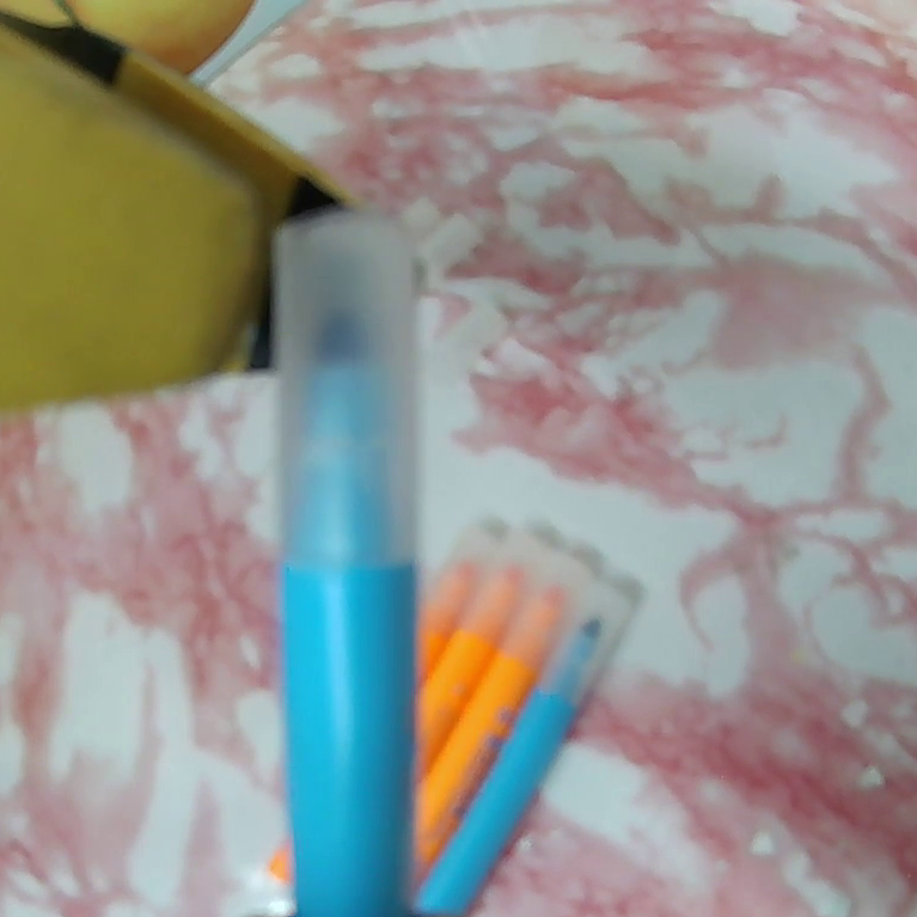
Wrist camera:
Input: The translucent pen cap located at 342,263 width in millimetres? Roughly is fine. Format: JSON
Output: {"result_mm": 13}
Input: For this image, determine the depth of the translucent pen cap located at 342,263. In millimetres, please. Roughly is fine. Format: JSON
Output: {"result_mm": 74}
